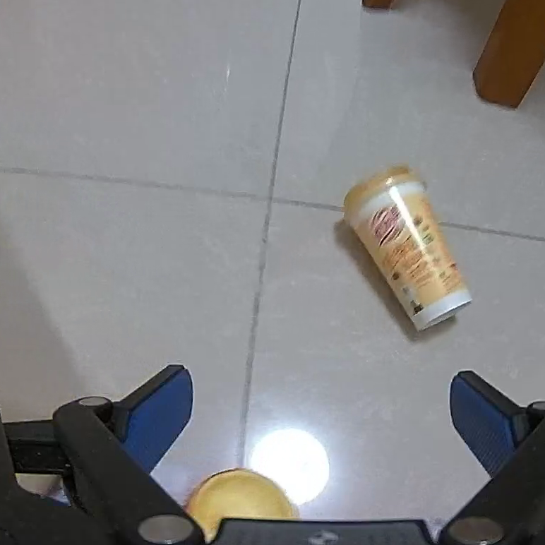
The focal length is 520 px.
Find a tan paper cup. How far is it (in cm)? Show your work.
Position in the image: (409, 249)
Endpoints: (374, 265), (442, 232)
Apparent size = √((442 - 374)² + (265 - 232)²) = 76 px
True size ≈ 6.8 cm
Depth = focal length × true size / apparent size = 520 × 6.8 / 76 = 46.5 cm
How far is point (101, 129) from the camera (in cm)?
53.8
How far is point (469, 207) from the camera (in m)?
0.580
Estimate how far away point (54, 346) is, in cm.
41.4
